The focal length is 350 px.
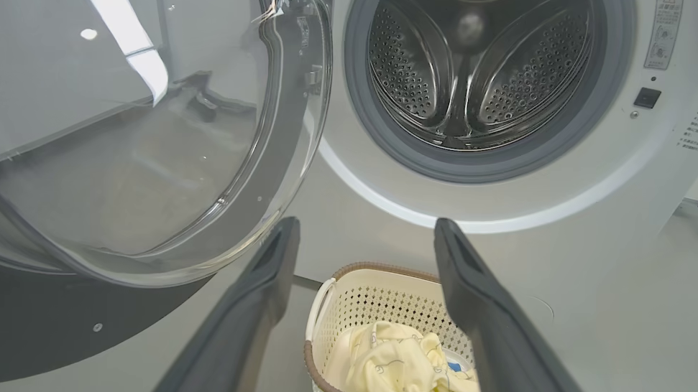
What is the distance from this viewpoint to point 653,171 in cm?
40.0

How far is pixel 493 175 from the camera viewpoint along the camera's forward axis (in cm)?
48.5

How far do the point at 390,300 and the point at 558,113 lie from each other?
0.38 metres

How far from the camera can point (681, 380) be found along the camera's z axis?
1.994ft

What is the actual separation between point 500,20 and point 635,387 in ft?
2.30

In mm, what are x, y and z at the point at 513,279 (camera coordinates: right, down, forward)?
(259, 132, 550)

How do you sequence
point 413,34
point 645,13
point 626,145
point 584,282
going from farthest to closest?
1. point 413,34
2. point 584,282
3. point 626,145
4. point 645,13

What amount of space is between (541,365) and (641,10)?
0.45m

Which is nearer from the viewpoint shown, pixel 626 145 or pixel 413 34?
pixel 626 145

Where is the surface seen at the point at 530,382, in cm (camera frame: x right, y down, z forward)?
(3.1, 3.2, 6.0)

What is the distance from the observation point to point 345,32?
0.43 metres

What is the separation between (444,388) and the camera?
463mm

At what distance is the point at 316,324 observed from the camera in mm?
499

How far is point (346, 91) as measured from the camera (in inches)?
18.91

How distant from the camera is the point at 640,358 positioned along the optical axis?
0.64 meters

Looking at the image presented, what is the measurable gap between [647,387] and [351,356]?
0.54 meters

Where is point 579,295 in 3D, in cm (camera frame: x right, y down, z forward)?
(35.6, 15.5, 53.2)

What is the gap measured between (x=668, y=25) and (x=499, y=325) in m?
0.45

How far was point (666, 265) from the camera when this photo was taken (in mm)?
868

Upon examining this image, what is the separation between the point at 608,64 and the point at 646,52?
0.128 ft

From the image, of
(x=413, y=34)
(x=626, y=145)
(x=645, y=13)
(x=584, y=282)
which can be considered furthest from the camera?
(x=413, y=34)

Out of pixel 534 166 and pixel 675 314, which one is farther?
pixel 675 314

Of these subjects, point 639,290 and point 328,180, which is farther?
point 639,290
